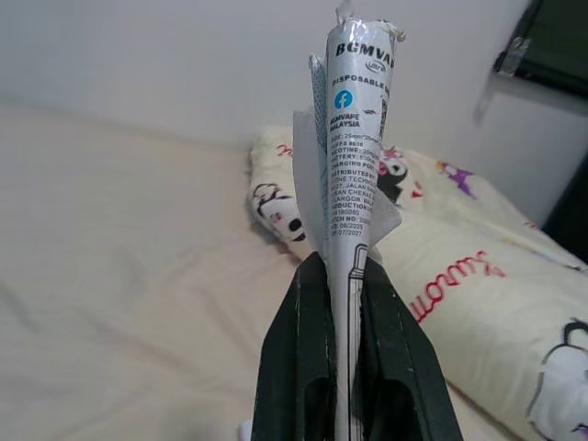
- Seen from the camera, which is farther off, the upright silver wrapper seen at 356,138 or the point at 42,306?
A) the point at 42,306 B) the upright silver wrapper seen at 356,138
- A) the point at 42,306
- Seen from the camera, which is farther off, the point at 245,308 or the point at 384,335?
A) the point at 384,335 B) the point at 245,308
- B) the point at 245,308
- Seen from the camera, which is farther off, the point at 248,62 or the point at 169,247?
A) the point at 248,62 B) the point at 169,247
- A) the point at 248,62
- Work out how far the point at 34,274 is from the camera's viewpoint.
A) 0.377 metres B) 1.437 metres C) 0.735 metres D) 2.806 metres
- A) 0.377 metres
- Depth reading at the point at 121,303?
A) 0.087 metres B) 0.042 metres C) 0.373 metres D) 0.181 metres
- C) 0.373 metres
